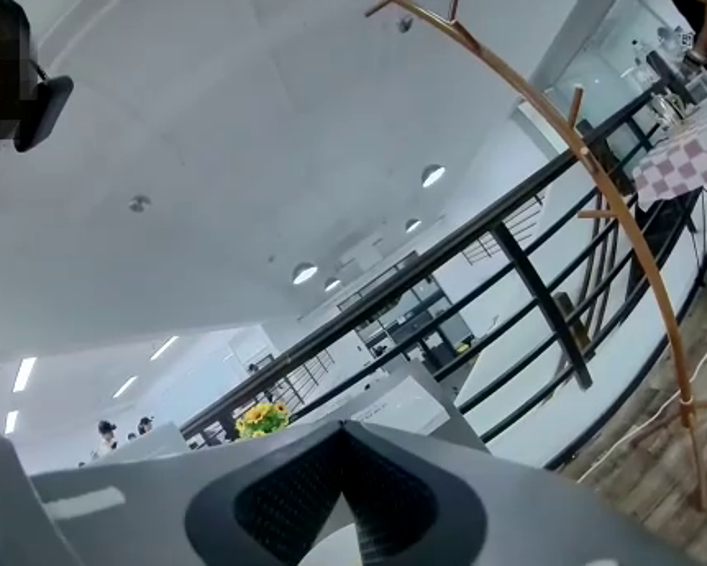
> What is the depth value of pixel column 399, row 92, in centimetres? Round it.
350 centimetres
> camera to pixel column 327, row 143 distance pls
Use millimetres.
3729 millimetres
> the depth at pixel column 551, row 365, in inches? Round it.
79 inches
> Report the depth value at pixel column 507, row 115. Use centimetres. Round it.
330 centimetres
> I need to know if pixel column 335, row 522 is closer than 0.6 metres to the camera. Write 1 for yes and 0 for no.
1
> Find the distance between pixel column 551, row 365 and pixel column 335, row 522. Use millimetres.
2696 millimetres
